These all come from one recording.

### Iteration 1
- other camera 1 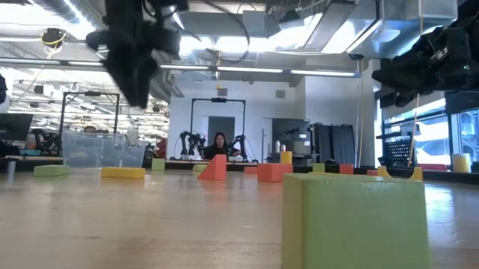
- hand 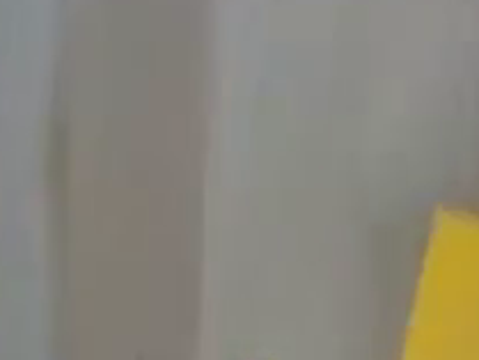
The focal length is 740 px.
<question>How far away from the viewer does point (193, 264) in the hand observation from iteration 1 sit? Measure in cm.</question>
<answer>23.1 cm</answer>

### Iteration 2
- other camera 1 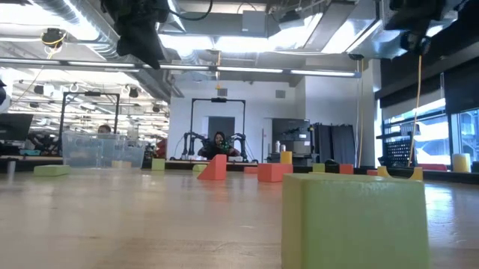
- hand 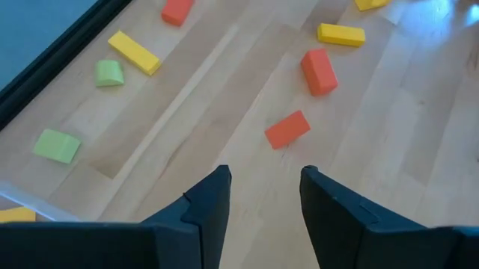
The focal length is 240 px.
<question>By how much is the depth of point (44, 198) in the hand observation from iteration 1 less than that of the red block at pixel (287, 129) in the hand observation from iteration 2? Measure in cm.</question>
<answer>8.0 cm</answer>
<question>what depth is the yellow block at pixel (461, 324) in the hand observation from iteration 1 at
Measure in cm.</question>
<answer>19.4 cm</answer>
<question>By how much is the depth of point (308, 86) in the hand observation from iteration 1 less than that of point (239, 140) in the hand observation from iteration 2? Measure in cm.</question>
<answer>11.4 cm</answer>
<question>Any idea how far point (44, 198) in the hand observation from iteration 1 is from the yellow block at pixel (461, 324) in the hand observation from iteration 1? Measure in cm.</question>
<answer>13.3 cm</answer>
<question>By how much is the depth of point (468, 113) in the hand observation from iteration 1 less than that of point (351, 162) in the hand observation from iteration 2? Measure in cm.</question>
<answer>14.5 cm</answer>
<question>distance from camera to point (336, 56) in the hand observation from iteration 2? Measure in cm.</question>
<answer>39.7 cm</answer>
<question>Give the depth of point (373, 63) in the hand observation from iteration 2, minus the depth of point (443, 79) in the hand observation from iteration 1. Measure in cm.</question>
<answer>19.9 cm</answer>
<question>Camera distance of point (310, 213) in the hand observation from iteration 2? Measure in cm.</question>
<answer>9.0 cm</answer>
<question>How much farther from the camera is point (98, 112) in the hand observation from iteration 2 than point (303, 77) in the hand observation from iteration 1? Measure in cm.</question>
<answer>9.6 cm</answer>
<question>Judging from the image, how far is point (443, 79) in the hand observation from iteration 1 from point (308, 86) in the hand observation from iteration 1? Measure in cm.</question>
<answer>3.8 cm</answer>
